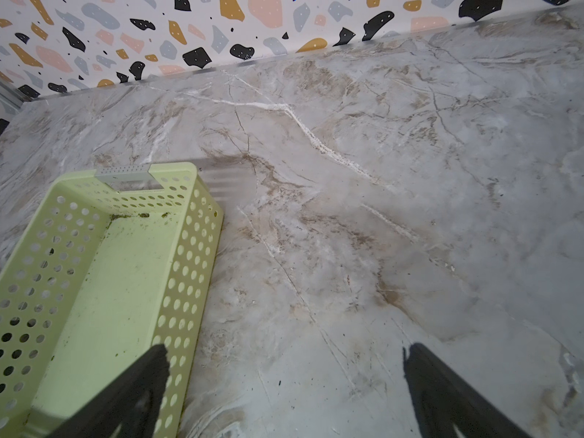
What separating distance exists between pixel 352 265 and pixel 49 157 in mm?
600

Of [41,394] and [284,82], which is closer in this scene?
[41,394]

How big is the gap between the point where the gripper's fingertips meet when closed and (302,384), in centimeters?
16.1

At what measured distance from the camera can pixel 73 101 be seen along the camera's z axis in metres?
0.543

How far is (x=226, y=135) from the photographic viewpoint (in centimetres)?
38.5

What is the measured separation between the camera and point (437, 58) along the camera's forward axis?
0.352 m

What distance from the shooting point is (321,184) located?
0.310 meters

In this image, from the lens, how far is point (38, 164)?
0.471 metres

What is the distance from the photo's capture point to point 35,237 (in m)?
0.279

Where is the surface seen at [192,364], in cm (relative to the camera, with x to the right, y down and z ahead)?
(-10.3, 14.1, 25.4)

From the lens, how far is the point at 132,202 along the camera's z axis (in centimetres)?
33.0

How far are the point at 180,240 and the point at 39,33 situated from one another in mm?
599

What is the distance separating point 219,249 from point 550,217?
1.129ft

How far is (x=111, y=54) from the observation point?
50.7 centimetres

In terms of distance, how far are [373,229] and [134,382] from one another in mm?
243

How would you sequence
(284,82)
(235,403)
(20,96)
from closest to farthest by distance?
(235,403) → (284,82) → (20,96)

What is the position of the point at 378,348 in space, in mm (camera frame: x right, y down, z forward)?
(78, 110, 225)

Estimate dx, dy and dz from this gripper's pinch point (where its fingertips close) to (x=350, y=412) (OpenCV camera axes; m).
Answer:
(0.052, 0.104, 0.116)

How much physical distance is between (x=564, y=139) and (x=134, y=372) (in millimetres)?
407

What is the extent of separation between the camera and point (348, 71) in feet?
1.256

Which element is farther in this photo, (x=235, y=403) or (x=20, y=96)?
(x=20, y=96)

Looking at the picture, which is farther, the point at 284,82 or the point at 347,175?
the point at 284,82

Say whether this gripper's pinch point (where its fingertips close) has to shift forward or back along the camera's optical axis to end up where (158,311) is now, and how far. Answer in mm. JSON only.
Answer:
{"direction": "forward", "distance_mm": 105}

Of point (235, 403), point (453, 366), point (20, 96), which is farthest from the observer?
point (20, 96)

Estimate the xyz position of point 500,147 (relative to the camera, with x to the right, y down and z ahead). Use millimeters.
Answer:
(233, -75, 278)

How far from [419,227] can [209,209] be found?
0.233 meters

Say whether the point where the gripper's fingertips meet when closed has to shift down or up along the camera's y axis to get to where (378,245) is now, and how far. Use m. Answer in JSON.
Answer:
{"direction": "up", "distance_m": 0.023}
